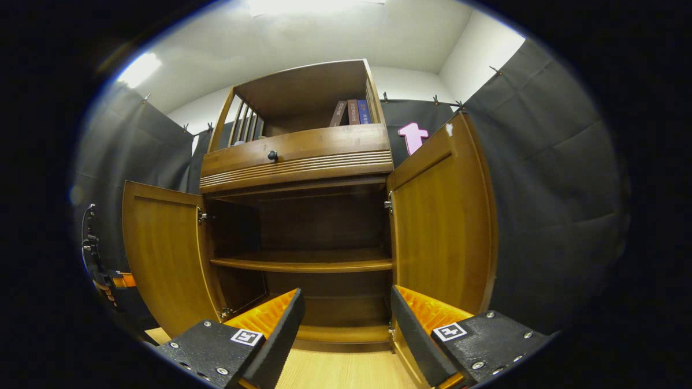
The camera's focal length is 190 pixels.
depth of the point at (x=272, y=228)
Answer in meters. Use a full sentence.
Relative to the camera, the point at (x=272, y=228) sits at a depth of 0.83m.
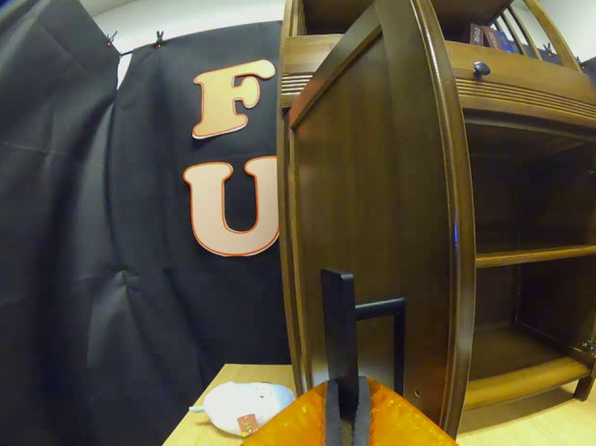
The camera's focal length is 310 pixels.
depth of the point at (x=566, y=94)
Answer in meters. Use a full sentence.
Relative to the camera, the point at (x=566, y=94) sits at a depth of 0.32m.
